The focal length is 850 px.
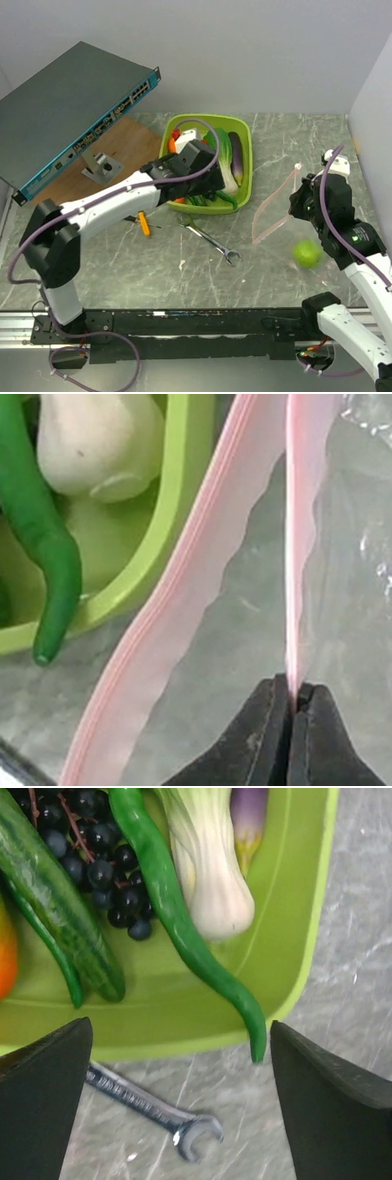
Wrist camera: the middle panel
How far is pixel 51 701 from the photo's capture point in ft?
1.357

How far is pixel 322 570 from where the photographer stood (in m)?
0.351

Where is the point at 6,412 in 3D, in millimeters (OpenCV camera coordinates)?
(-80, -77, 386)

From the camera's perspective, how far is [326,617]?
35.0cm

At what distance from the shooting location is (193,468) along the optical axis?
31.9 centimetres

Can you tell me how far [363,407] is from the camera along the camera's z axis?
1.159ft

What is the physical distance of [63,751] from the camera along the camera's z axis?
40.6 centimetres

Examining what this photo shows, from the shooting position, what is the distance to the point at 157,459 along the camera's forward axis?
1.211ft

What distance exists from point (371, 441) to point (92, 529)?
141 mm

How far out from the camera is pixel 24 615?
0.419 meters

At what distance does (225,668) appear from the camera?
38.4 cm

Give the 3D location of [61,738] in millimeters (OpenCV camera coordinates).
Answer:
(-61, 69, 408)

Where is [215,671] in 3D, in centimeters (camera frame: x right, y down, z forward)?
(1.0, 3.7, 38.6)
